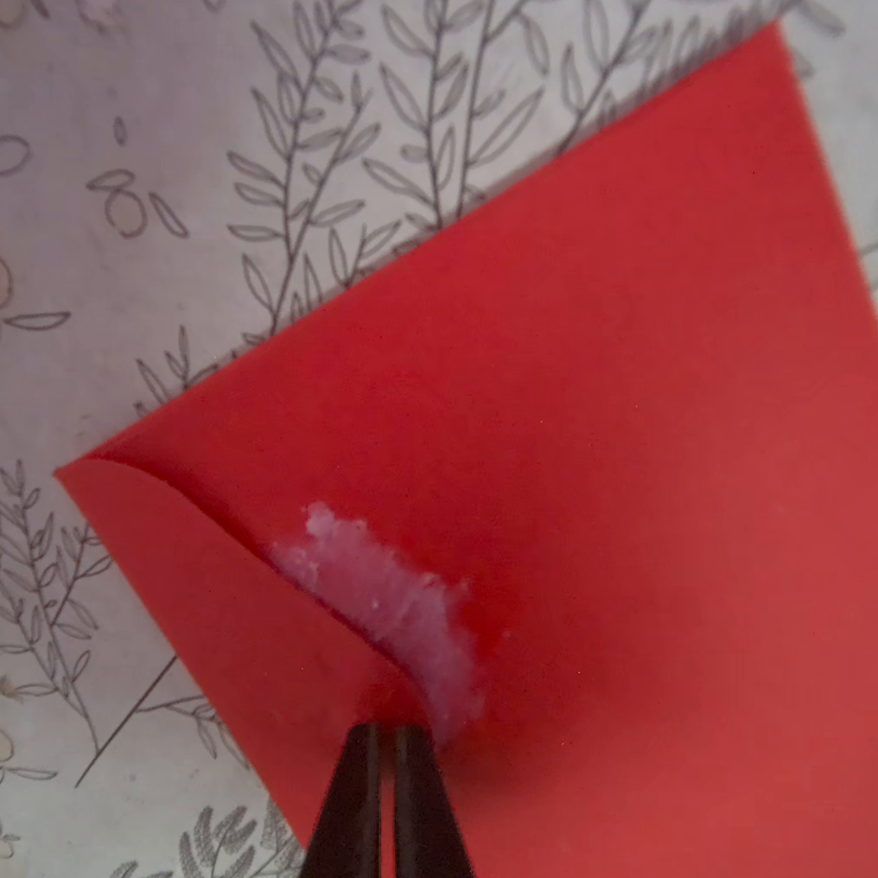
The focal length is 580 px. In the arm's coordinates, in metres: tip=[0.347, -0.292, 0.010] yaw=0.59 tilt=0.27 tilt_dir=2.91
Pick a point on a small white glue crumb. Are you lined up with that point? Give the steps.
Small white glue crumb: pixel (397, 601)
Spot straight below the gripper: (402, 746)
Offset right in the picture ~ 0.000 m
Offset up in the picture ~ 0.027 m
Picture right, in the arm's axes = (cos(yaw), sin(yaw)) = (cos(0.59), sin(0.59)) = (0.831, 0.556)
Picture up, in the arm's axes = (-sin(yaw), cos(yaw)) = (-0.556, 0.831)
Move = offset right * picture right + offset up * picture up = 0.000 * (0.831, 0.556) + 0.027 * (-0.556, 0.831) = (-0.015, 0.022) m
Target = tip + move = (0.347, -0.292) + (-0.015, 0.022) = (0.332, -0.270) m
Length of the move = sqrt((-0.015)**2 + 0.022**2) = 0.027 m
Lined up (within 0.02 m)? 0.027 >= 0.02, so no
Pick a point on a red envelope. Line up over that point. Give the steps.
Red envelope: pixel (598, 407)
Spot straight below the gripper: (402, 746)
Offset right in the picture ~ 0.026 m
Offset up in the picture ~ 0.056 m
Picture right, in the arm's axes = (cos(yaw), sin(yaw)) = (cos(0.59), sin(0.59)) = (0.831, 0.556)
Picture up, in the arm's axes = (-sin(yaw), cos(yaw)) = (-0.556, 0.831)
Move = offset right * picture right + offset up * picture up = 0.026 * (0.831, 0.556) + 0.056 * (-0.556, 0.831) = (-0.010, 0.061) m
Target = tip + move = (0.347, -0.292) + (-0.010, 0.061) = (0.337, -0.231) m
Length of the move = sqrt((-0.010)**2 + 0.061**2) = 0.062 m
Lined up already (within 0.02 m)? 0.062 >= 0.02, so no
